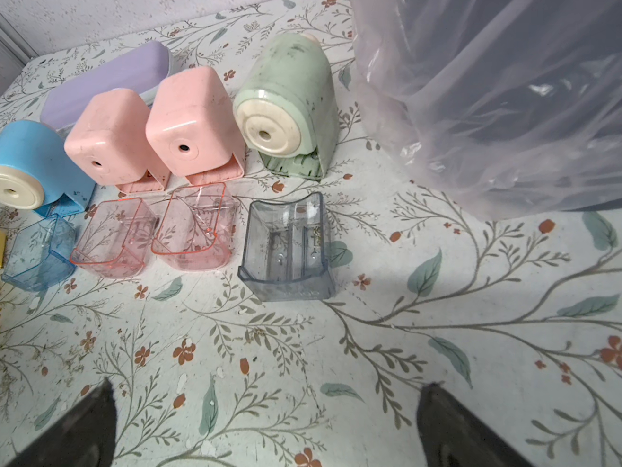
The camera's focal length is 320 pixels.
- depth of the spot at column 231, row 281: 24.0 centimeters
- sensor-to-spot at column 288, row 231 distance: 24.9 centimeters
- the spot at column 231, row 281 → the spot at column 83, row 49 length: 55.9 centimeters
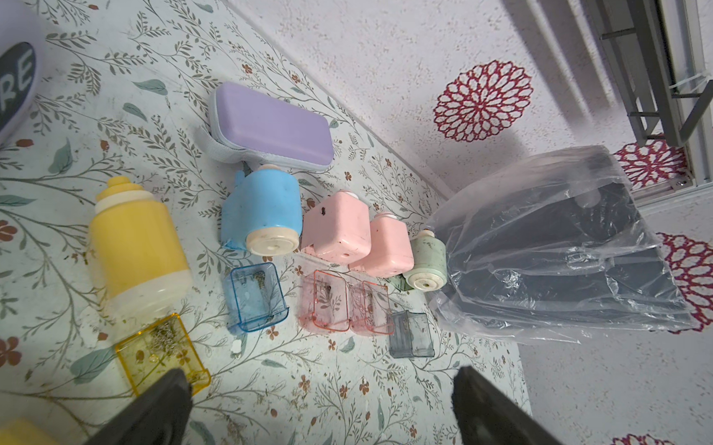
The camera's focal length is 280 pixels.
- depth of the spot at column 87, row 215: 20.3 centimeters
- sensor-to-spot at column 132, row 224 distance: 15.6 centimeters
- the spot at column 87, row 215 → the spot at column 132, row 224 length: 9.3 centimeters
